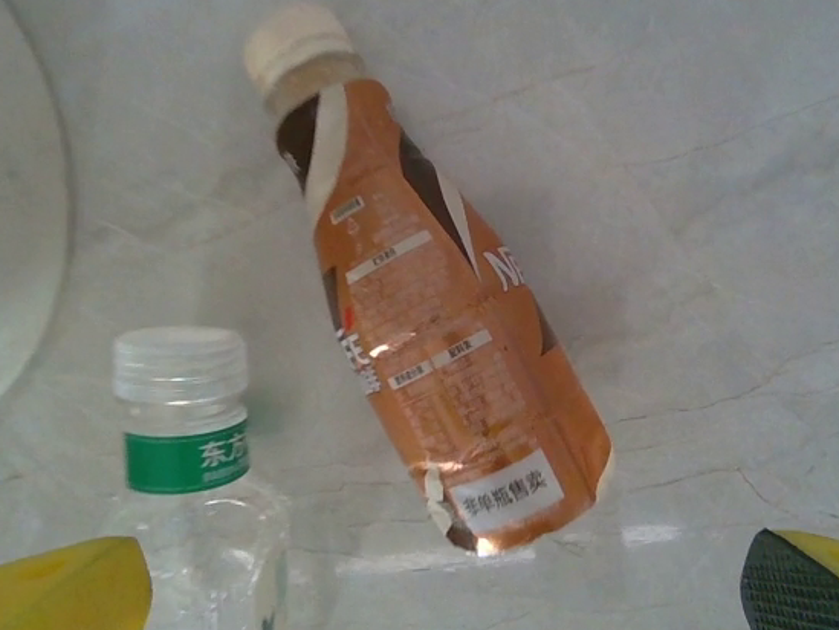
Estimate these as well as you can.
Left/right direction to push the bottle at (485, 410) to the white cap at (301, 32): left.
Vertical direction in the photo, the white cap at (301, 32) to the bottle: down.
